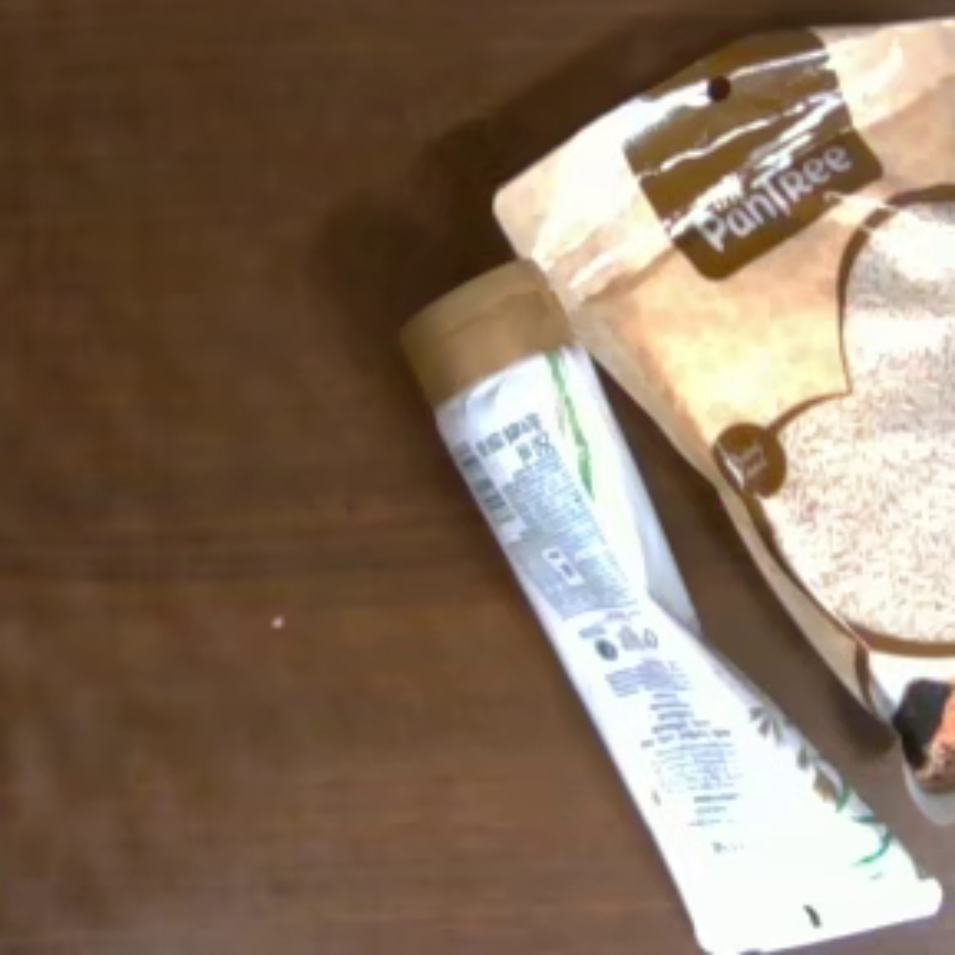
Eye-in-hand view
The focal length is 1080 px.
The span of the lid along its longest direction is 4cm.
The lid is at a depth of 30cm.
